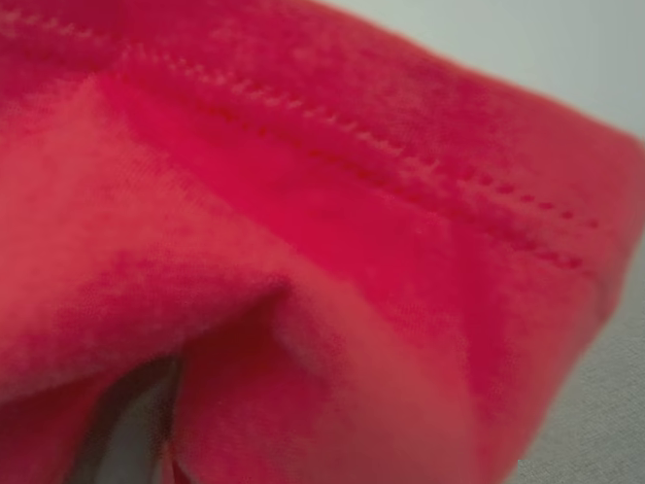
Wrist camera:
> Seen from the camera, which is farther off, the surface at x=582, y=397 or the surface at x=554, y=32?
The surface at x=554, y=32
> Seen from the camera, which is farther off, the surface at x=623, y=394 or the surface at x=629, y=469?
The surface at x=623, y=394
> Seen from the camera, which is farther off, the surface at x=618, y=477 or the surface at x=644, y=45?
The surface at x=644, y=45
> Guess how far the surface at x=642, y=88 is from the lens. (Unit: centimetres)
Approximately 72.1 cm
